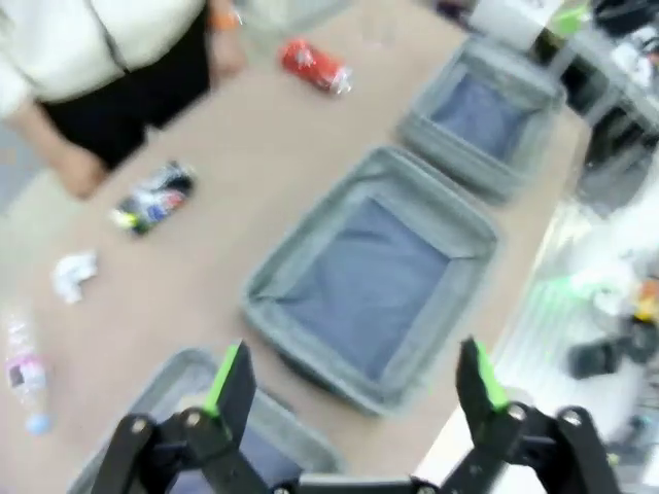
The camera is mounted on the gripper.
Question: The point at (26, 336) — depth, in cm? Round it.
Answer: 38

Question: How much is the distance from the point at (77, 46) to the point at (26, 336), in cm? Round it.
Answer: 41

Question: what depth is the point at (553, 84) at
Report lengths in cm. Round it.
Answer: 60

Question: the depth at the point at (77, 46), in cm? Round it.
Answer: 38

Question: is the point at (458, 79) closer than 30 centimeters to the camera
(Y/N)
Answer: N

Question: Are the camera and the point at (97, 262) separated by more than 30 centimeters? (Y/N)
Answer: Y

